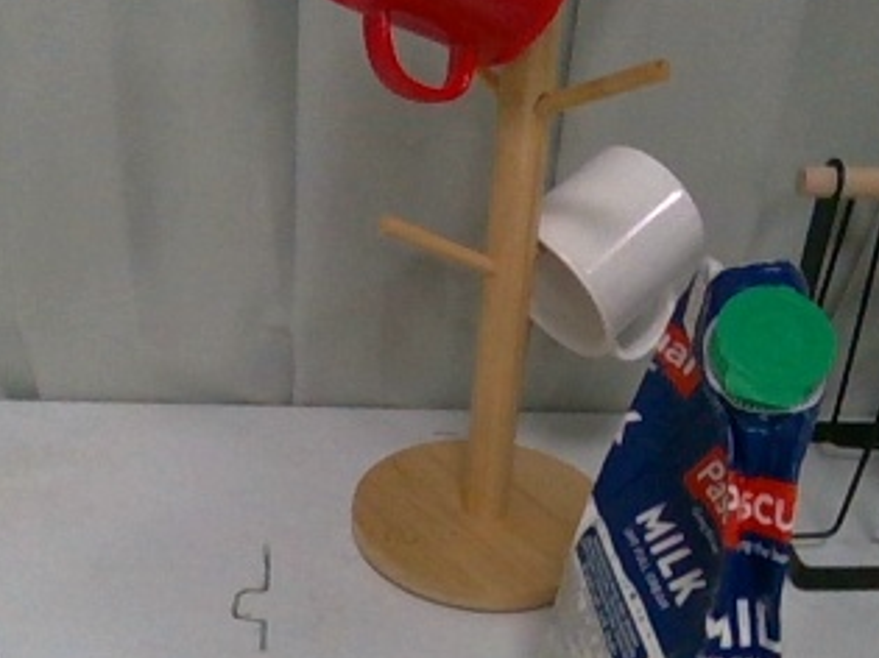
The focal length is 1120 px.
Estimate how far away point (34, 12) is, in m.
0.487
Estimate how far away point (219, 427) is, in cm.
62.5
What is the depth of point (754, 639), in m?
0.294
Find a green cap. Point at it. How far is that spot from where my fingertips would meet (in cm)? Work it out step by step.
Where the fingertips would meet: at (432, 656), depth ≈ 10.2 cm
Green cap: at (771, 341), depth ≈ 28.0 cm
Forward = object depth - fingertip depth = 28.0 - 10.2 = 17.8 cm
Right of the fingertips ≈ 10.1 cm
Down from the fingertips ≈ -4.2 cm
Total distance = sqrt(forward^2 + right^2 + down^2) = sqrt(17.8^2 + 10.1^2 + (-4.2)^2) = 20.9 cm
